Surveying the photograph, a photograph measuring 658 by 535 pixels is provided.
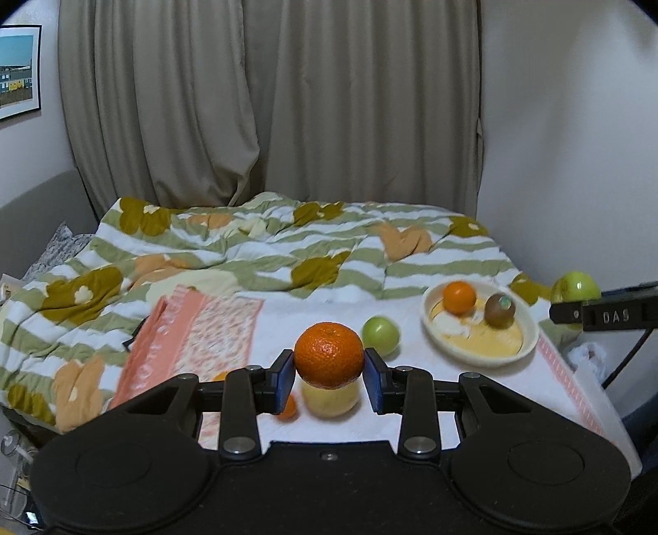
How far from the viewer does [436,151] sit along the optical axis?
4.654 feet

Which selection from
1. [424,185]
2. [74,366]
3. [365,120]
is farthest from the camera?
[424,185]

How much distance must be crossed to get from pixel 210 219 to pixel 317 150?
63.7 centimetres

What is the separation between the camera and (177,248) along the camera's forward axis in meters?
0.998

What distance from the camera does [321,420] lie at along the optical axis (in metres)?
0.336

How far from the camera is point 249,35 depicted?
3.336 ft

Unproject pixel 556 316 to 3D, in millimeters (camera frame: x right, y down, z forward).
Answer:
(183, 23, 197)

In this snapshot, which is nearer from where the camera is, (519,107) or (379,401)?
(379,401)

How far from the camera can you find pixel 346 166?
1462mm

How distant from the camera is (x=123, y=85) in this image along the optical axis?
992 mm

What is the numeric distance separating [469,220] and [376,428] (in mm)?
1188

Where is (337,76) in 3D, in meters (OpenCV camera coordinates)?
(0.039, -0.977, 1.182)

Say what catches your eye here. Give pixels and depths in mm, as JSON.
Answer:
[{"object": "dimpled orange mandarin", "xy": [329, 354], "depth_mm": 132}]

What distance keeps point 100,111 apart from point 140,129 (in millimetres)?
273

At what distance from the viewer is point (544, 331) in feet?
1.941

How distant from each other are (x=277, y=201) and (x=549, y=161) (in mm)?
1171

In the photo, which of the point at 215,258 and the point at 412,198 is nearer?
the point at 215,258

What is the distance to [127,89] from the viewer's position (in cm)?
101.4
